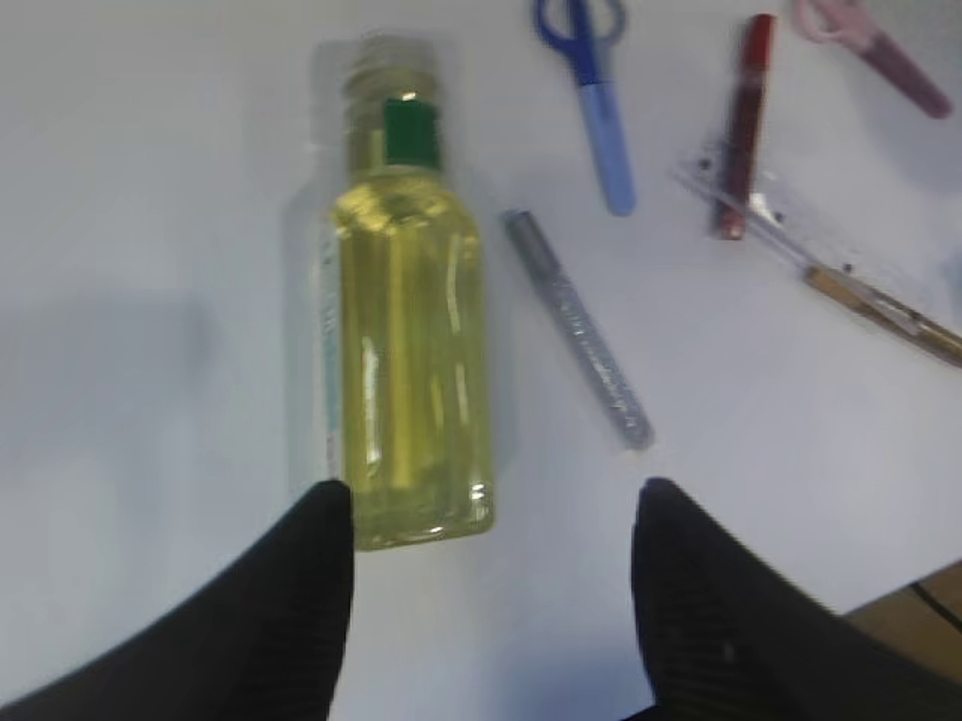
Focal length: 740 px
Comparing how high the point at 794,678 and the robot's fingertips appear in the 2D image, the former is lower.
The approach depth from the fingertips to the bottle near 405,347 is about 15 centimeters.
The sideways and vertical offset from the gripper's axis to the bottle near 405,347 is 3 centimeters to the left and 3 centimeters down.
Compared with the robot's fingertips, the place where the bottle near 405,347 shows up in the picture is higher.
